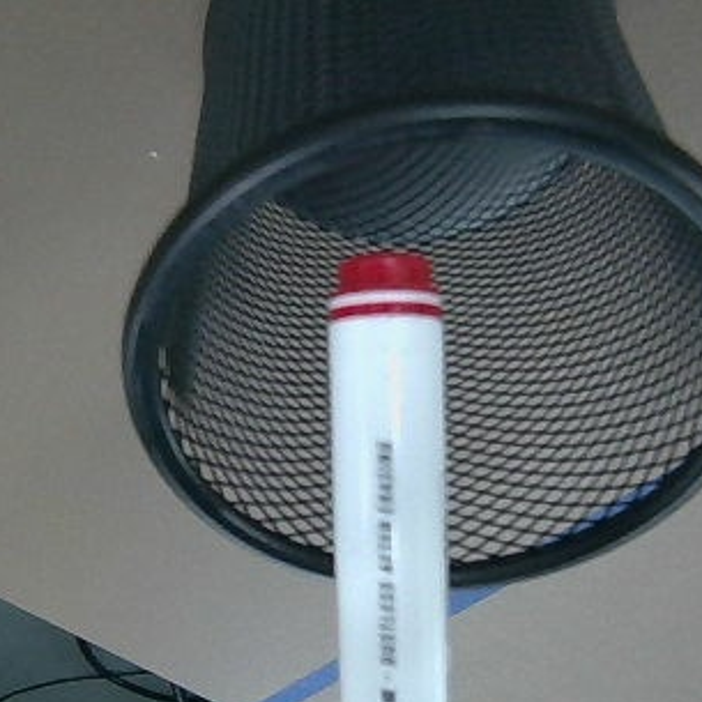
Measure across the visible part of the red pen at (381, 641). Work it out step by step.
Physical size ~ 1.2 cm
Endpoints: (340, 642), (448, 640)
Size in pixels = sqrt((448 - 340)**2 + (642 - 640)**2) = 108 px
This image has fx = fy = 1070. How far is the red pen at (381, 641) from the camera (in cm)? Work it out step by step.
Distance from the camera = focal length * physical size / size in pixels = 1070 * 1.2 / 108 = 11.9 cm
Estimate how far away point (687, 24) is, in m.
0.22
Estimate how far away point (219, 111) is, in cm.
15.8
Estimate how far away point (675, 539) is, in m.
0.34
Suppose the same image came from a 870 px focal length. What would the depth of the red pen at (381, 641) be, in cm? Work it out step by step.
Distance from the camera = focal length * physical size / size in pixels = 870 * 1.2 / 108 = 9.7 cm
